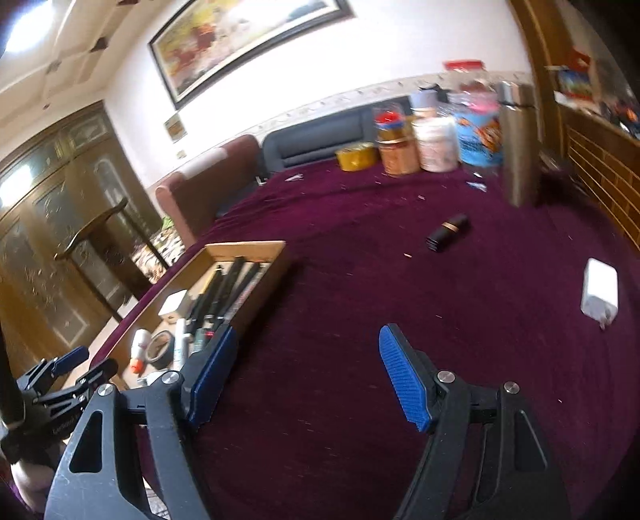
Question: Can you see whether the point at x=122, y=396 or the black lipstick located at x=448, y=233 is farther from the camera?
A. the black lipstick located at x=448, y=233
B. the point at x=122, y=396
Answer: A. the black lipstick located at x=448, y=233

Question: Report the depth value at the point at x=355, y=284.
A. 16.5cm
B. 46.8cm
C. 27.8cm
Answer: C. 27.8cm

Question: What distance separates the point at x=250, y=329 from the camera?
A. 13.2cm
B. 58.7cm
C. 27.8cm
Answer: C. 27.8cm

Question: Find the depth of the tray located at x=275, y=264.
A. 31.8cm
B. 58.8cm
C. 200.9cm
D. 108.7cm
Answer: A. 31.8cm

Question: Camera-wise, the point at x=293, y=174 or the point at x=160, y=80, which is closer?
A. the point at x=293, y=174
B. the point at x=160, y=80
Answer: A. the point at x=293, y=174

